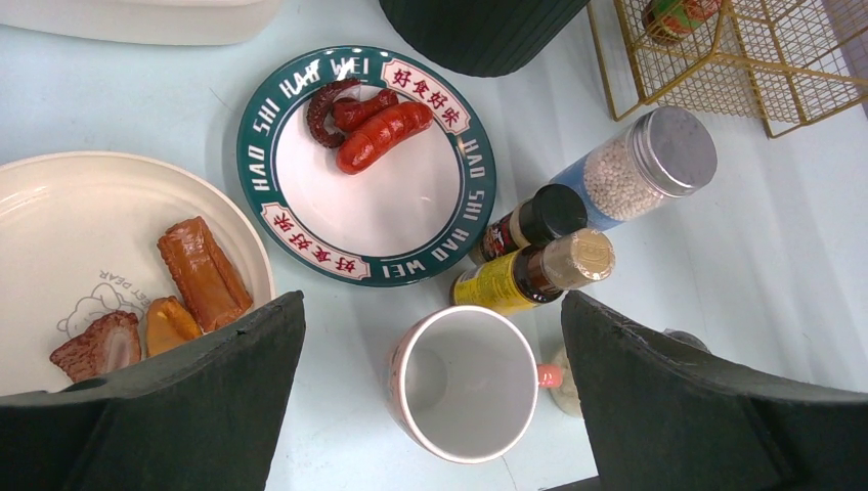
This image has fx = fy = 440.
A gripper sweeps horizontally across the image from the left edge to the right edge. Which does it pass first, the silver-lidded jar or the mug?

The mug.

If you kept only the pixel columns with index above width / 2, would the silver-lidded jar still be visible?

Yes.

